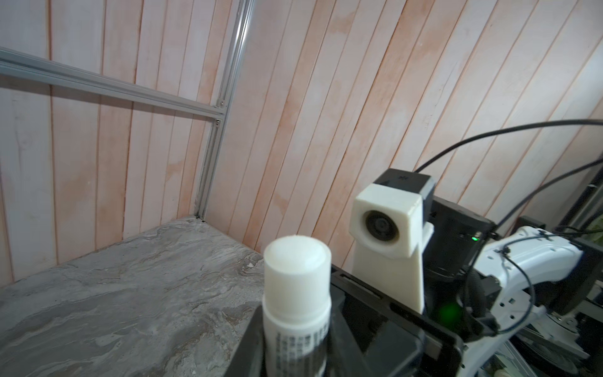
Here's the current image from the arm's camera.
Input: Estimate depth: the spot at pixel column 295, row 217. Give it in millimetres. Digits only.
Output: 770
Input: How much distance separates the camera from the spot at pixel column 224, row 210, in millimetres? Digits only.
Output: 846
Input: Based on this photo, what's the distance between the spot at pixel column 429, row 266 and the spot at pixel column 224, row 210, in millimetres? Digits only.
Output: 774
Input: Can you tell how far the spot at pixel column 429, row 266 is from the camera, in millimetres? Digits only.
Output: 183
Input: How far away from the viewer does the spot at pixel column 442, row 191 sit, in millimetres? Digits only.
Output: 619
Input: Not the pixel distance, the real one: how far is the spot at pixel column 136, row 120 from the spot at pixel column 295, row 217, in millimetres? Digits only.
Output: 529
